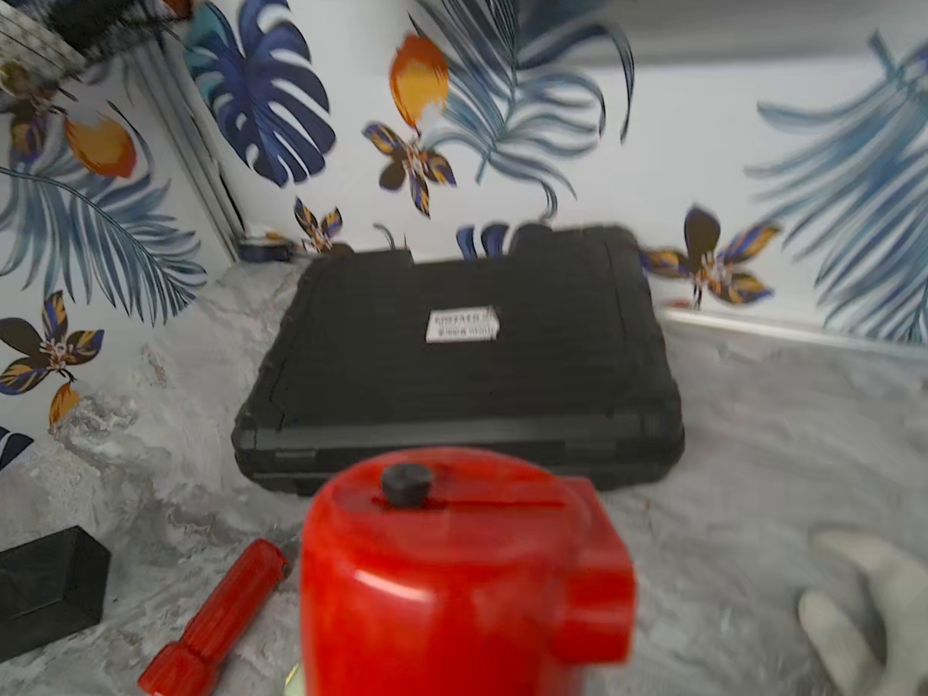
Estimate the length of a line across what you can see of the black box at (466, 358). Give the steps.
Physical size ≈ 35.4 cm
Endpoints: (262, 363), (665, 355)
Size in pixels = √((665 - 262)² + (363 - 355)²) = 403 px
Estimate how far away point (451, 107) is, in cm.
56.0
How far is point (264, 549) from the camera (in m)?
0.403
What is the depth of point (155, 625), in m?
0.413
